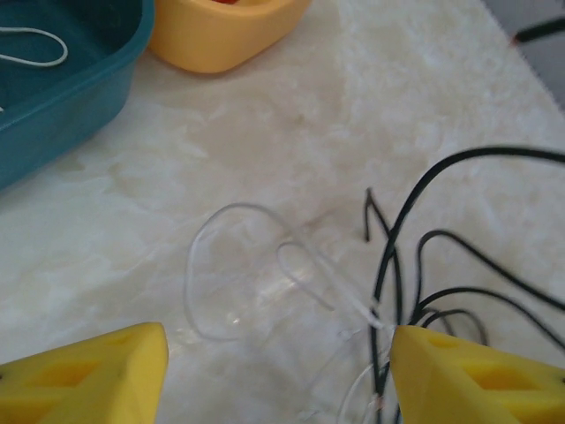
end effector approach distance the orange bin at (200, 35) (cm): 15.0
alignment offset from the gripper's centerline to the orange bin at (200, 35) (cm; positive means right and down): -4.5, -7.7
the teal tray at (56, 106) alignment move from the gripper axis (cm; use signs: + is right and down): -8.5, -5.2
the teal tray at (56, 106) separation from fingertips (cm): 11.9
